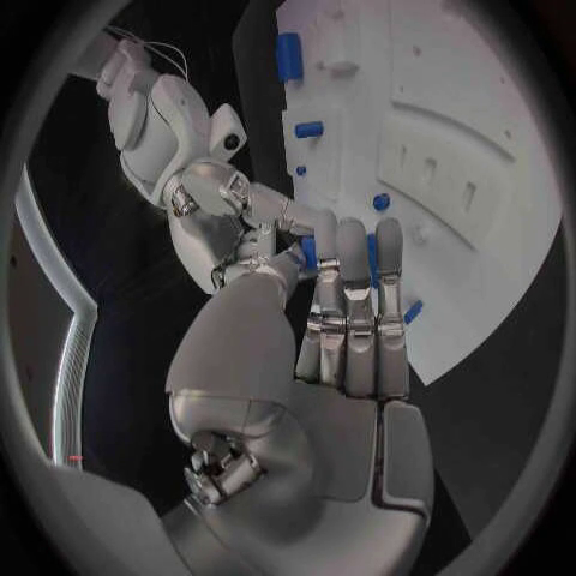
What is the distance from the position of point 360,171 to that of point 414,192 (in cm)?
6.6

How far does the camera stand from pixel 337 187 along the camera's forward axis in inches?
7.91

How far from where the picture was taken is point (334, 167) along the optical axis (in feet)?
0.618

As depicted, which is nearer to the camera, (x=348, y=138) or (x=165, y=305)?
(x=348, y=138)

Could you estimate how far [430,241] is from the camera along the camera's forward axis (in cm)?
11.9

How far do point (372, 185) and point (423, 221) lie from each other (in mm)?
62

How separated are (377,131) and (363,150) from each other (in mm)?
25

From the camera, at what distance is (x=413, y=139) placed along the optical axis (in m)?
0.093

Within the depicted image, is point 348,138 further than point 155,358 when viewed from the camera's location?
No

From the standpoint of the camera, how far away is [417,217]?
0.405 feet

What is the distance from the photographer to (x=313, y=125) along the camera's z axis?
0.532ft

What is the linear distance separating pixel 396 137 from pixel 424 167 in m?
0.033

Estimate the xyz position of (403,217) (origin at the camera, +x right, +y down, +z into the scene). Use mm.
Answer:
(113, -57, 137)

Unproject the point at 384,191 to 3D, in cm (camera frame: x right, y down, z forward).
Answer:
(9.7, -8.1, 14.5)

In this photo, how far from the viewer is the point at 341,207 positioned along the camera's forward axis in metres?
0.212

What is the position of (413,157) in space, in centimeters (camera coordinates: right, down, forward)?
(10.4, -8.9, 10.0)

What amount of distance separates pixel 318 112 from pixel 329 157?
0.053 metres

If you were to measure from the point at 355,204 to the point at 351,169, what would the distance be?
0.116 feet

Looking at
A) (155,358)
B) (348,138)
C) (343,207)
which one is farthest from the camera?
(155,358)

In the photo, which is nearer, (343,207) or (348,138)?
(348,138)

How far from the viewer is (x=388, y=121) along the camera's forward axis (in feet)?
0.341

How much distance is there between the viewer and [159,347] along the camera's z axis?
2.230 feet

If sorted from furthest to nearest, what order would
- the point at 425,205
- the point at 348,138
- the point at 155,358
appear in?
the point at 155,358, the point at 348,138, the point at 425,205
